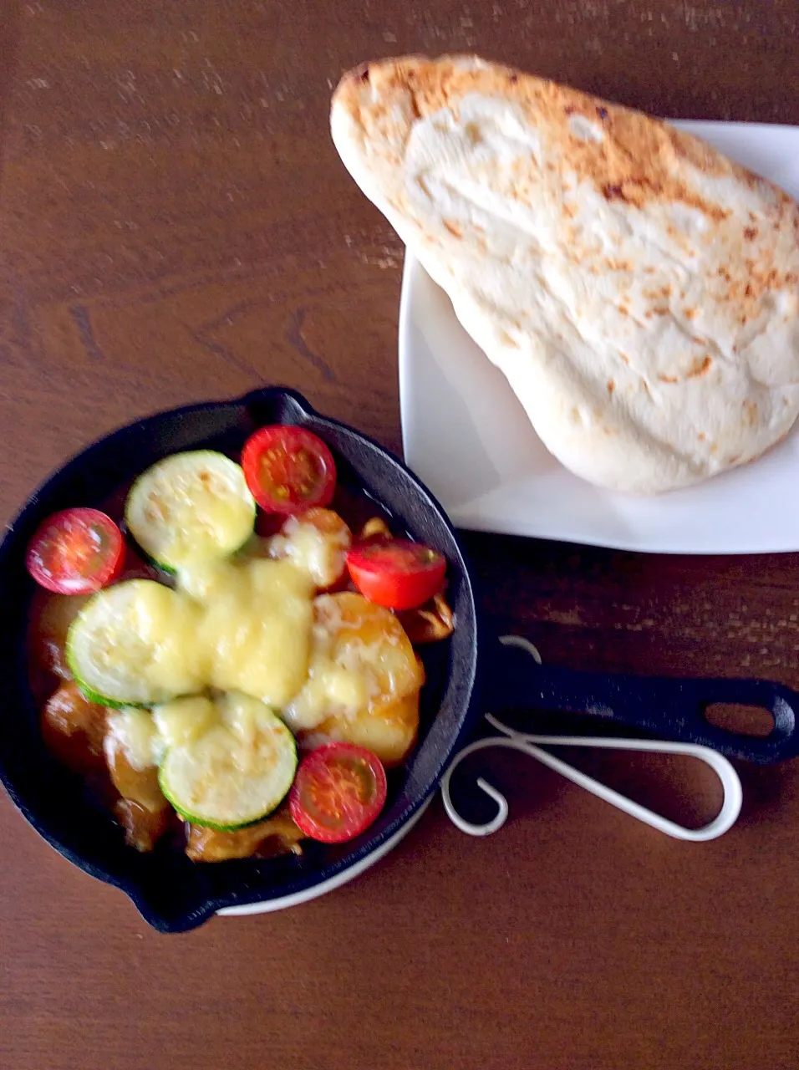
> Which is closest to the camera between the baked curry dish and pixel (241, 364)?
the baked curry dish
> Which is closest to the camera between pixel (0, 338) and the cherry tomato half at (397, 573)?
the cherry tomato half at (397, 573)
> Which is closest to the camera between pixel (452, 44) and the zucchini slice at (231, 767)?
the zucchini slice at (231, 767)
> Please report the distance between the lens and pixel (116, 915).
0.383 m
> Straight-line distance, the baked curry dish at (236, 649) to the cherry tomato half at (397, 573)?
0.055 m
> What's the spatial distance between pixel (452, 44) and the zucchini slice at (231, 767)?
0.287 m
